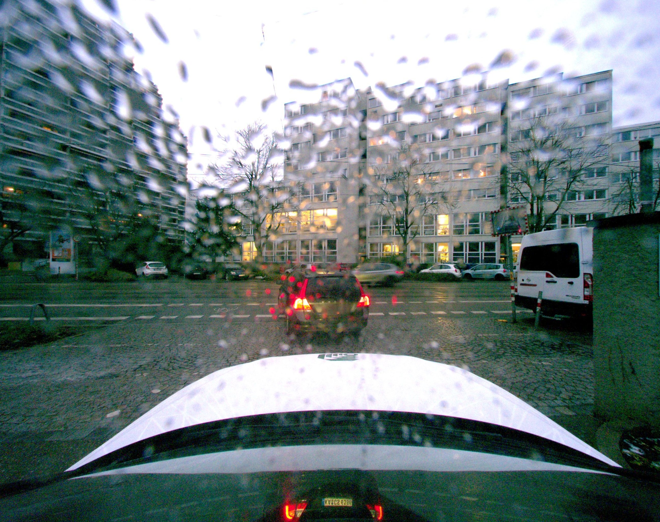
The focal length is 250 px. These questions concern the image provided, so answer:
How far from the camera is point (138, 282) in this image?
18.6 metres

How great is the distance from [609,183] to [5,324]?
165 ft

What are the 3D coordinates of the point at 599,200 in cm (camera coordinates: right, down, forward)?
(3367, -735, 3140)

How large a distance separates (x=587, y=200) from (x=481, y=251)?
50.1 ft

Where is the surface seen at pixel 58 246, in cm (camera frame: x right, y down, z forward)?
(-2262, -103, 2023)

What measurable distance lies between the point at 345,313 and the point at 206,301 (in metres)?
6.95

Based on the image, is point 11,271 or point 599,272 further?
point 11,271

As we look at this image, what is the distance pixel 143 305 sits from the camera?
9.11m

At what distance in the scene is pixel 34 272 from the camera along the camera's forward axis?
26.9 metres

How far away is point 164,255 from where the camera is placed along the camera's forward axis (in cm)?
2584

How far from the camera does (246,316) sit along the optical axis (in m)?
7.62

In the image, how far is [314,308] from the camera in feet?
16.5

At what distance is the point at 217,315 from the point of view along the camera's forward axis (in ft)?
25.3

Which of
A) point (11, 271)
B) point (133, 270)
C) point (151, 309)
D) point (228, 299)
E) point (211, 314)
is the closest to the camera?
point (211, 314)

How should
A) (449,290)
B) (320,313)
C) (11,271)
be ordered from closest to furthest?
(320,313) < (449,290) < (11,271)

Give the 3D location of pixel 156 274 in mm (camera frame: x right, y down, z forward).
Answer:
(-14688, 1241, 20422)

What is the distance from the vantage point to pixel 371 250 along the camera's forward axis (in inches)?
1450

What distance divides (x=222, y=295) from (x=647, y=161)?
40.0ft

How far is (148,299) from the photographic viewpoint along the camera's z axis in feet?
33.3

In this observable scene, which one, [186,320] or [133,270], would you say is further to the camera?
[133,270]

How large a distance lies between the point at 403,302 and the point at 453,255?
87.1 feet

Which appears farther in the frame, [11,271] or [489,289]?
[11,271]

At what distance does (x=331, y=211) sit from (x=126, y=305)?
25.7 m
